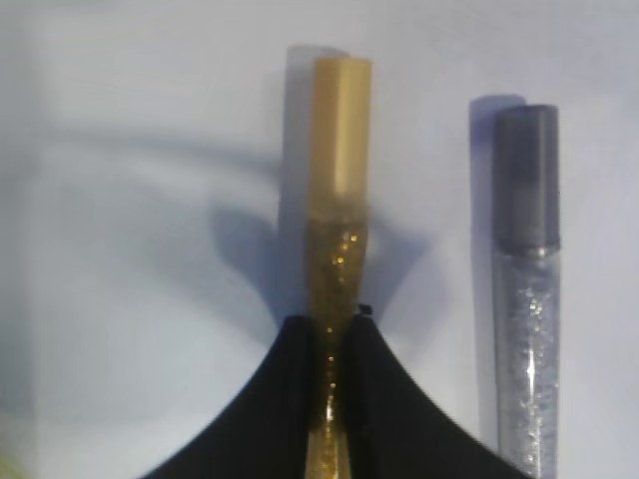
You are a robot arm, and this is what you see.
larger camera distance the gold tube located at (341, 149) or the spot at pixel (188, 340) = The spot at pixel (188, 340)
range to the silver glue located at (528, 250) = 11.2 centimetres
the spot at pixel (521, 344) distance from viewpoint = 12.1 centimetres
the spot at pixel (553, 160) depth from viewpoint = 10.7 centimetres
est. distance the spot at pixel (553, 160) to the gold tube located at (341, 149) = 4.7 centimetres
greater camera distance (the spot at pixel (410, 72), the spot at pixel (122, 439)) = The spot at pixel (122, 439)
